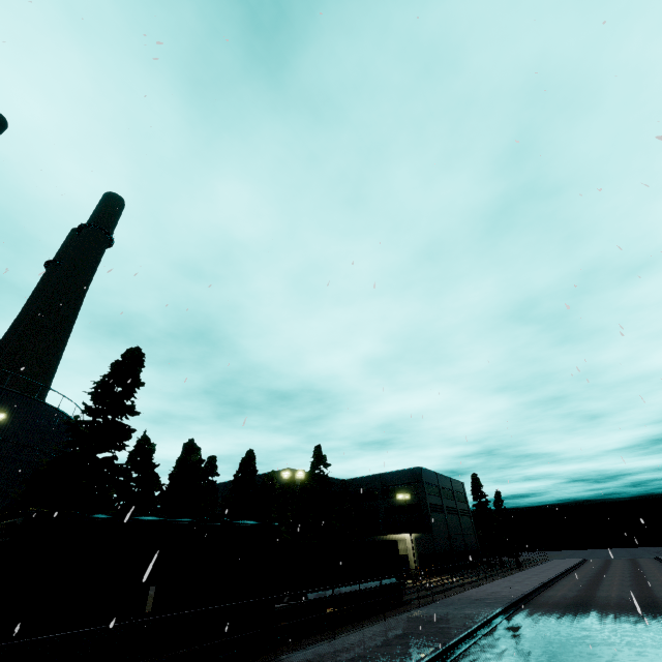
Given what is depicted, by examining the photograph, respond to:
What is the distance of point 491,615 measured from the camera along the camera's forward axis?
63.5ft

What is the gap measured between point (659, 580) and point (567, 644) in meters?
30.2

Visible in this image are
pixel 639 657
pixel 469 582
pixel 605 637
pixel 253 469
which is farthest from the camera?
pixel 253 469

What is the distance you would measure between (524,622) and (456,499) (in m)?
53.1

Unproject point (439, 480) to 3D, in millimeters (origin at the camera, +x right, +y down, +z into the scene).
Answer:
(20420, 28237, 62531)

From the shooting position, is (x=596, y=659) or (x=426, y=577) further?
(x=426, y=577)

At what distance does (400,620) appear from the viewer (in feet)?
64.6

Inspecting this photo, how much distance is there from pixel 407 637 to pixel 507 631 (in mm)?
5709

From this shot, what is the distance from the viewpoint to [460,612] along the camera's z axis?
68.4 ft

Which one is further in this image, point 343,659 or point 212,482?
point 212,482

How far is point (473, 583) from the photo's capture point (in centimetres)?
3512

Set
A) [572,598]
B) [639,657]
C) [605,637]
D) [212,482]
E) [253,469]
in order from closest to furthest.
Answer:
[639,657]
[605,637]
[572,598]
[253,469]
[212,482]

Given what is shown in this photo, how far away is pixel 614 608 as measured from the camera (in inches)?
829

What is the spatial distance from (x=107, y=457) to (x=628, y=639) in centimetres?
2861

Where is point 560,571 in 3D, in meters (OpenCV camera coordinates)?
(30.26, 31.76, 43.72)

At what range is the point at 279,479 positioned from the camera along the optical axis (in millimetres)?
54125

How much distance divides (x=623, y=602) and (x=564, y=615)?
23.3 ft

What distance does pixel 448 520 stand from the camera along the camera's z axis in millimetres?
59219

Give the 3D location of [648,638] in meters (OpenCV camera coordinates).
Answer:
(14.03, 13.62, 14.65)

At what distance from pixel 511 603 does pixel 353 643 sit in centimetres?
1458

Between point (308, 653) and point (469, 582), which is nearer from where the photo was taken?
point (308, 653)

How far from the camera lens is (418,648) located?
46.1ft

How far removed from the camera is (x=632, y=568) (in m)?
45.7
